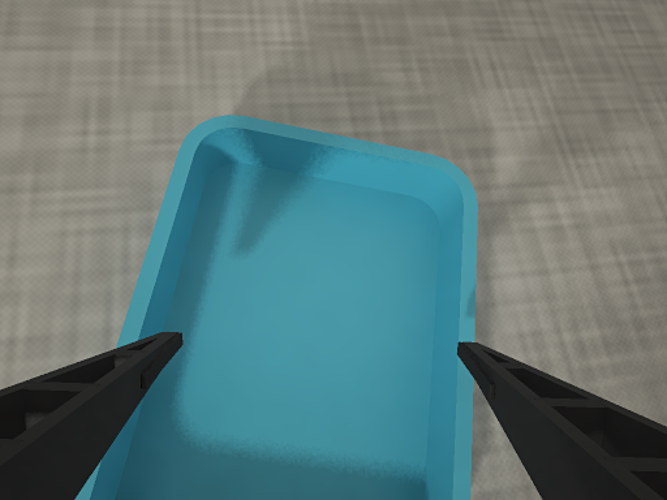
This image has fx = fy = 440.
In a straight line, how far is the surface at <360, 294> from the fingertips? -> 0.044 m
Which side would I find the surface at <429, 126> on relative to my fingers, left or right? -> right
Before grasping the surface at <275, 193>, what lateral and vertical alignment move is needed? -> left: 0.020 m / up: 0.045 m
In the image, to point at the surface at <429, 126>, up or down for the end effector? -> up
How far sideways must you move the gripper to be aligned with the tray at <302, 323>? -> left: 0.008 m
